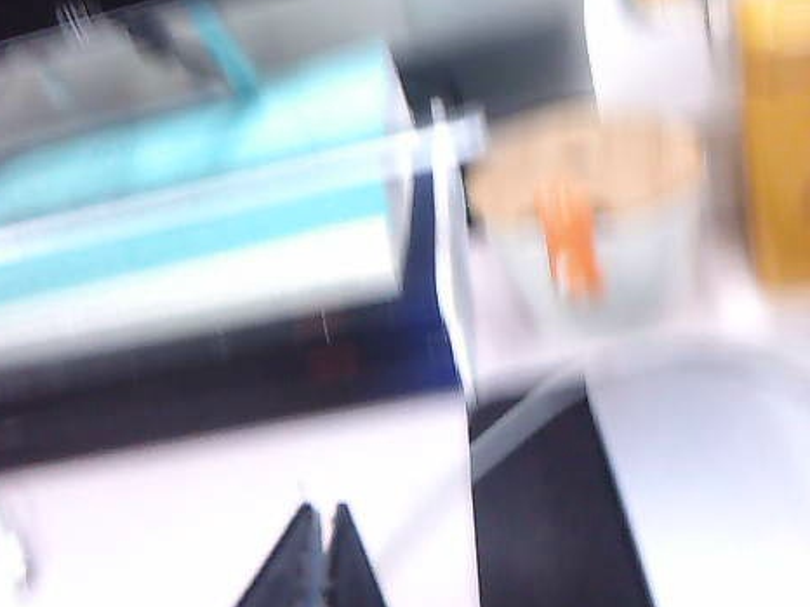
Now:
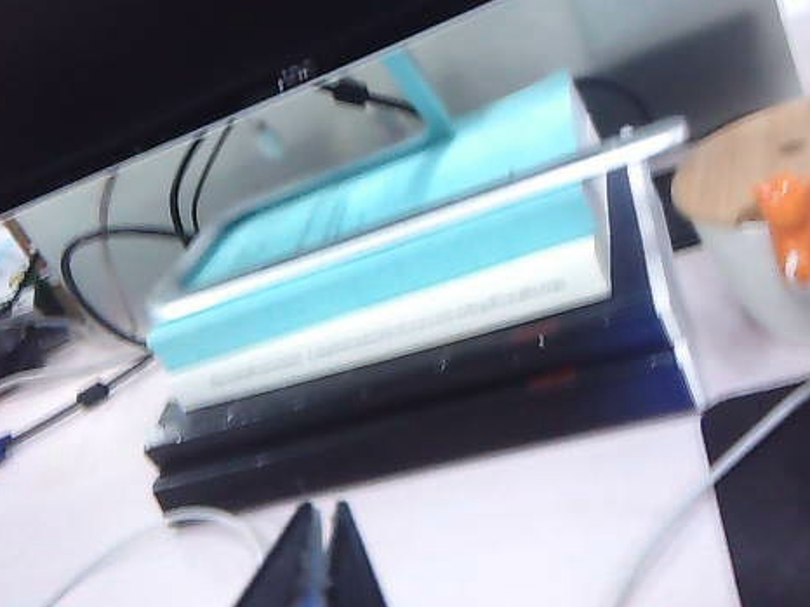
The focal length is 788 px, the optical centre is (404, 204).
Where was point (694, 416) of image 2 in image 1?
[461, 397]
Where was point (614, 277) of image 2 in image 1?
[402, 258]
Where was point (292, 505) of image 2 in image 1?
[42, 475]
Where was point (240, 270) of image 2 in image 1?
[3, 218]
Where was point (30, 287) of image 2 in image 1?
out of view
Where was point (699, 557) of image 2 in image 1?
[447, 536]
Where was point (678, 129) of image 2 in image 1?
[478, 116]
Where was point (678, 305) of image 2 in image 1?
[460, 288]
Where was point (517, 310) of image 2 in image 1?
[303, 284]
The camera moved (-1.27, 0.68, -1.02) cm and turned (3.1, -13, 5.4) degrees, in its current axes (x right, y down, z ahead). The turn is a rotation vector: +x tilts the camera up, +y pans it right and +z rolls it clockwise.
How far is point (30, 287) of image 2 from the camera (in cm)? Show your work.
Match in image 1: out of view, so can't triangulate
Depth by eye ≈ 81.6 cm
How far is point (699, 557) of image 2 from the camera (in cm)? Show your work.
Match in image 1: (447, 536)
Lens distortion: small
Without the rotation = (447, 536) rotated by (-3.1, 13, -5.4) degrees = (671, 589)
Disparity in y = 589 - 557 = 32 px
Pixels from centre = 589 - 204 = 385 px
Depth = (focal length · move down - pixels from centre · move ahead) / disparity = (788 · 0.68 - 385 · (-1.02)) / 32 = (535.84 - (-392.7)) / 32 = 928.54 / 32 = 29.0 cm
